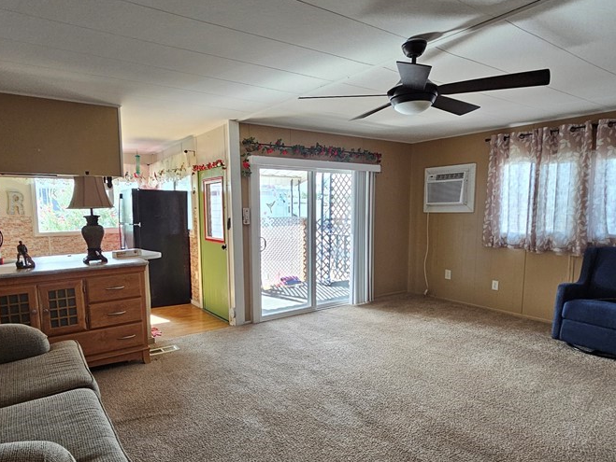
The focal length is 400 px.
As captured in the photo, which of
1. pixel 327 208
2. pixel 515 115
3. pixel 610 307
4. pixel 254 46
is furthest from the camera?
pixel 327 208

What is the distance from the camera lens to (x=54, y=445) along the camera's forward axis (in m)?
1.02

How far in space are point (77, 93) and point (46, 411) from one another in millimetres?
2523

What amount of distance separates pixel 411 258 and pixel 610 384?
10.6 ft

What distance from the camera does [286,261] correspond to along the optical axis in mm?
4867

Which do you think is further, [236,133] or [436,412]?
[236,133]

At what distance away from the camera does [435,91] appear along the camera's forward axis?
7.71 feet

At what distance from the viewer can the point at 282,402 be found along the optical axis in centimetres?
249

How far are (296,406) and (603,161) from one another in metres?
3.61

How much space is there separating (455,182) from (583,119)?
1456mm

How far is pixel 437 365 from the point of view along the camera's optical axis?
3.15 meters

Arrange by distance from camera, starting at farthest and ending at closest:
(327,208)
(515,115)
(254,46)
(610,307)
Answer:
(327,208)
(515,115)
(610,307)
(254,46)

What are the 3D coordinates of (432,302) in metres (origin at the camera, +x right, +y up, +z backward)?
(1.62, -0.97, -5.30)

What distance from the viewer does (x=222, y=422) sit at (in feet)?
7.33

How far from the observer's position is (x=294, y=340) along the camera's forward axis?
3746 millimetres

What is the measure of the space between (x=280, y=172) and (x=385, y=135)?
4.86ft

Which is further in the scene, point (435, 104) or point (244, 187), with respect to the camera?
point (244, 187)

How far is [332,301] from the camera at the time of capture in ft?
17.1

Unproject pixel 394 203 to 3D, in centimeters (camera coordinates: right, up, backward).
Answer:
(120, 36, -569)

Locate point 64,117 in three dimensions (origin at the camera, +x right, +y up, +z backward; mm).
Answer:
(-1983, 912, -3223)

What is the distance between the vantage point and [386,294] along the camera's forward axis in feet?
18.7

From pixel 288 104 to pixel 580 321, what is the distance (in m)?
3.12

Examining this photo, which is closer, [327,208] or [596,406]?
[596,406]
